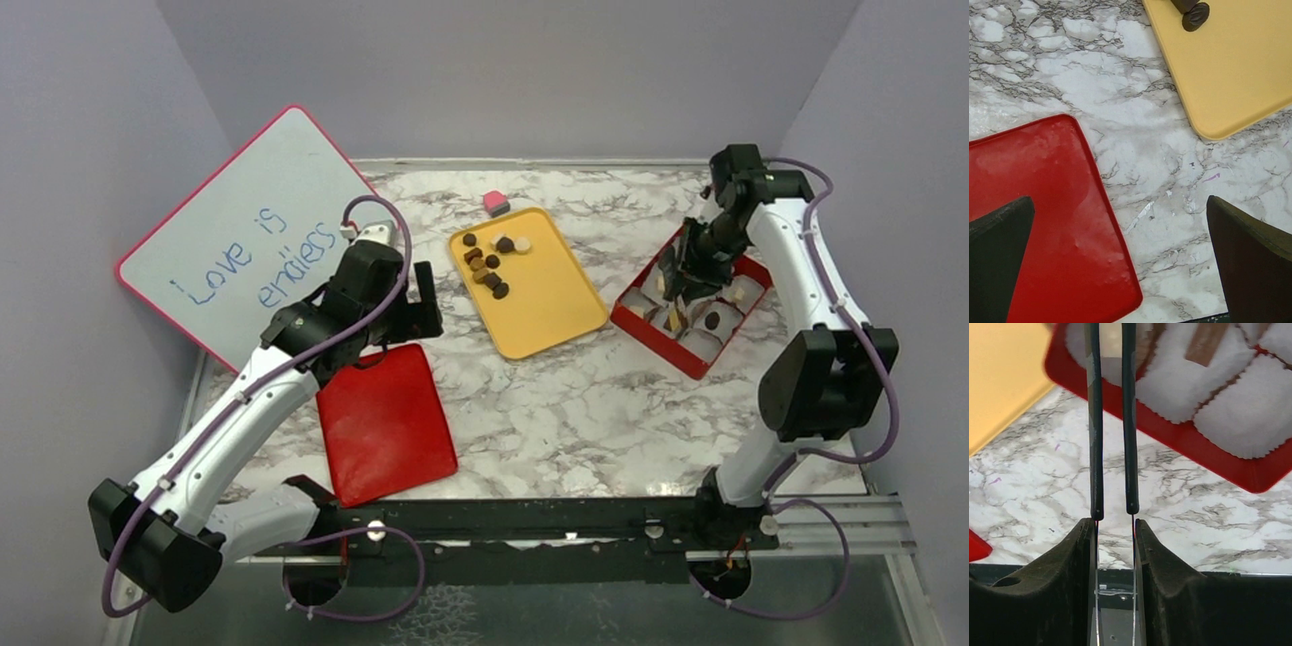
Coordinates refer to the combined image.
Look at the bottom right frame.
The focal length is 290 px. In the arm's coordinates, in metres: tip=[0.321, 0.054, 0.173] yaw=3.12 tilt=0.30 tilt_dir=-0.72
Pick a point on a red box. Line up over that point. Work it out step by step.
Red box: pixel (1256, 480)
Going straight down, the gripper lands at: (1151, 426)
Gap right in the picture ≈ 0.090 m
Gap up in the picture ≈ -0.043 m
Picture right, in the arm's axes = (cos(yaw), sin(yaw)) = (cos(3.12), sin(3.12)) = (-1.000, 0.022)
Picture up, in the arm's axes = (-sin(yaw), cos(yaw)) = (-0.022, -1.000)
Move = gap right * picture right + gap up * picture up = 0.090 * (-1.000, 0.022) + (-0.043) * (-0.022, -1.000) = (-0.089, 0.045) m
Goal = tip + move = (0.321, 0.054) + (-0.089, 0.045) = (0.232, 0.099) m
Length of the move = sqrt((-0.089)^2 + 0.045^2) = 0.100 m
Lined up before the move (within 0.02 m)? 0.100 >= 0.02, so no
